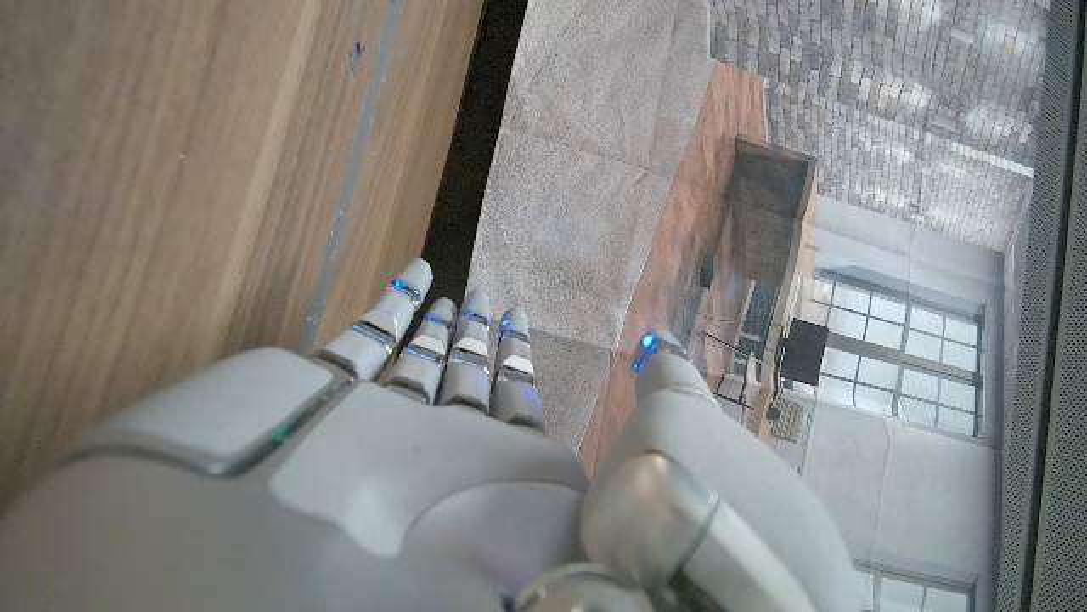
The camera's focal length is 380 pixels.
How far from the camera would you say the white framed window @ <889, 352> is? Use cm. Somewhere near 51.7 cm.
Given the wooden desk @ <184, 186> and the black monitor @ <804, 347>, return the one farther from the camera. Probably the black monitor.
